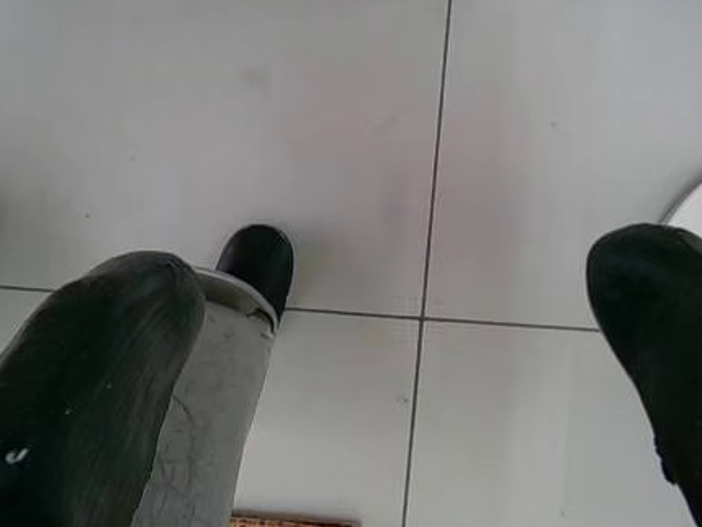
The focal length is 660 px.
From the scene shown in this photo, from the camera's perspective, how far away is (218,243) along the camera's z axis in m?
0.622

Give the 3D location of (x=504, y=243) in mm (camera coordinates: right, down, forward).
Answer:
(146, -21, 637)

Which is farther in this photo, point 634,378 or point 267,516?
point 267,516

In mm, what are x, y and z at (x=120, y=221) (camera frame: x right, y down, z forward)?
(-216, -40, 618)

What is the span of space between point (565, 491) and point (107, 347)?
0.668 m

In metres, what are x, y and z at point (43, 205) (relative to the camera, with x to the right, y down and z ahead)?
(-0.288, -0.055, 0.615)

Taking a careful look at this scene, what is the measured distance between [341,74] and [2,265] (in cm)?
36.3

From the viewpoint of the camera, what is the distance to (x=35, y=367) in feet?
0.215

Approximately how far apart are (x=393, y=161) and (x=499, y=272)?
0.481 ft

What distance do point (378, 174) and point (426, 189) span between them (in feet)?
0.154

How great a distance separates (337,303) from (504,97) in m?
0.251

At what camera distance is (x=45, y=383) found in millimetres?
64

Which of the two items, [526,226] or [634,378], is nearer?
[634,378]

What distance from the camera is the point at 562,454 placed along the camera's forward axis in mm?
660

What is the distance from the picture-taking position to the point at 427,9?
61.0cm

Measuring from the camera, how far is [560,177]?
63.3cm

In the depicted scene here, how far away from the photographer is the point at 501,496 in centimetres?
65.9

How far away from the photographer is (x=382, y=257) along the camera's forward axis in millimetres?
633

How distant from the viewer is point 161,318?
87 mm

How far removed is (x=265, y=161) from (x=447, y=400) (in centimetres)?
28.5
